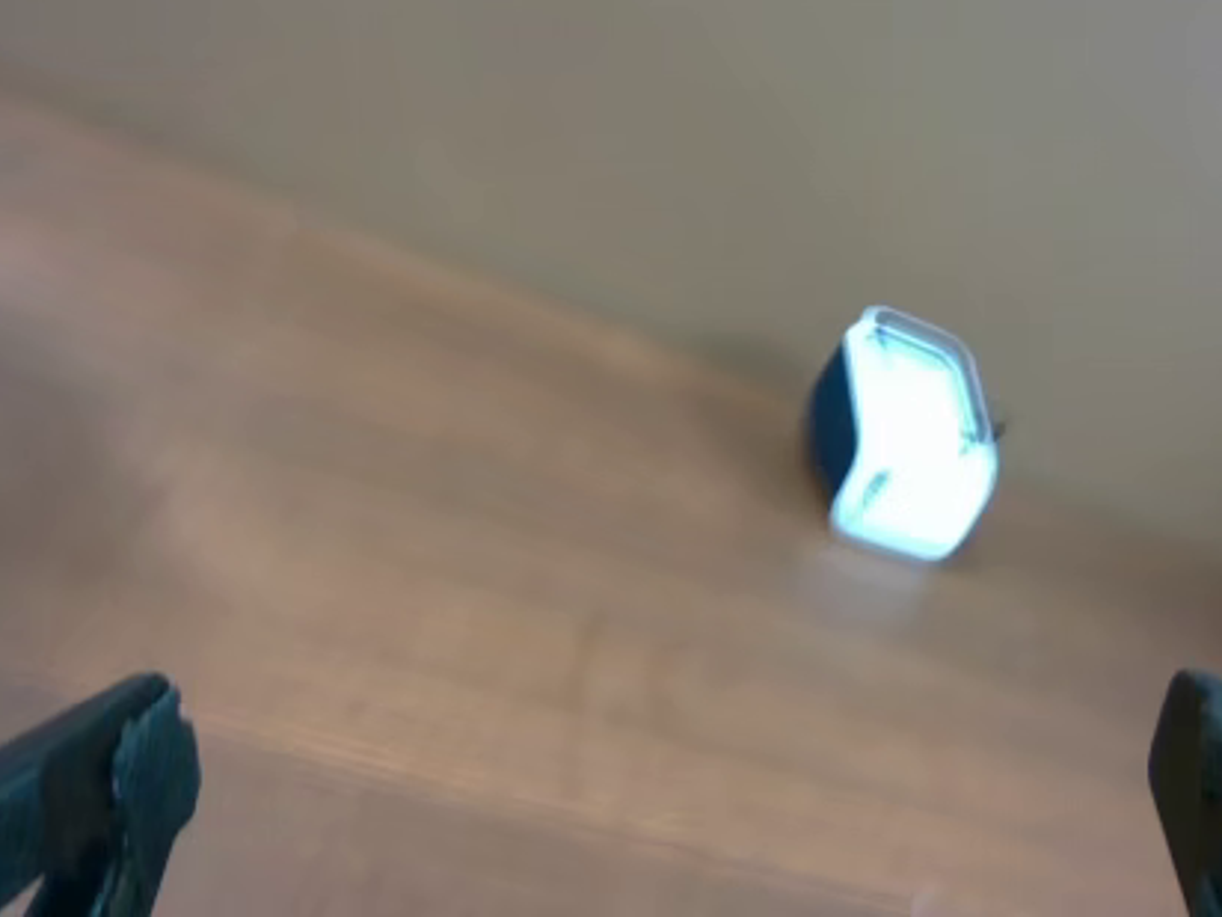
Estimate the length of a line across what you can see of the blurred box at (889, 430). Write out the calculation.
True size ≈ 12.0 cm
Endpoints: (807, 403), (999, 467)
Size in the image = √((999 − 807)² + (467 − 403)²) = 202 px
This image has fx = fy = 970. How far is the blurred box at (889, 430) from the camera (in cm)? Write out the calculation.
Distance from the camera = focal length × true size / size in the image = 970 × 12.0 / 202 = 57.6 cm
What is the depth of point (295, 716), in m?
0.296
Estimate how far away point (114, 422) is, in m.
0.366
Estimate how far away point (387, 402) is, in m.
0.459
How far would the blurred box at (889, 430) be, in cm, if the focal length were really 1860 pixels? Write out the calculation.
Distance from the camera = focal length × true size / size in the image = 1860 × 12.0 / 202 = 110.5 cm
